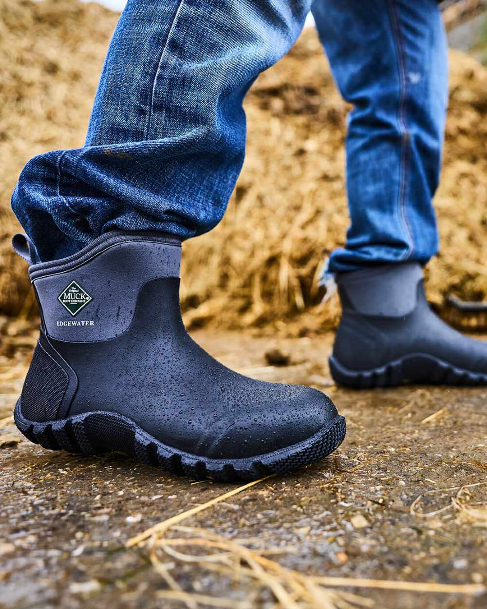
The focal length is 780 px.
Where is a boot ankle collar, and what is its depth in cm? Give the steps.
Pixel: (381, 289)
Edges: (340, 293), (417, 285)
Apparent size = sqrt((417 - 340)**2 + (293 - 285)**2) = 77 px
Actual size ~ 10.3 cm
Depth = focal length * actual size / apparent size = 780 * 10.3 / 77 = 104.3 cm
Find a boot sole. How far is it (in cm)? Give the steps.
Pixel: (165, 455)
Edges: (19, 428), (333, 450)
Apparent size = sqrt((333 - 19)**2 + (450 - 428)**2) = 315 px
Actual size ~ 28.8 cm
Depth = focal length * actual size / apparent size = 780 * 28.8 / 315 = 71.3 cm
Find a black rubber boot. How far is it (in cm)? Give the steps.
Pixel: (153, 373)
Edges: (14, 244), (304, 463)
Apparent size = sqrt((304 - 14)**2 + (463 - 244)**2) = 363 px
Actual size ~ 33.9 cm
Depth = focal length * actual size / apparent size = 780 * 33.9 / 363 = 72.8 cm
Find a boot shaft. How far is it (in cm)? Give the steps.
Pixel: (101, 284)
Edges: (43, 319), (177, 240)
Apparent size = sqrt((177 - 43)**2 + (319 - 240)**2) = 156 px
Actual size ~ 14.7 cm
Depth = focal length * actual size / apparent size = 780 * 14.7 / 156 = 73.5 cm
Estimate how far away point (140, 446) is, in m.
0.714
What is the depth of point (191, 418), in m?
0.707
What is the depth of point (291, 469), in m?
0.701
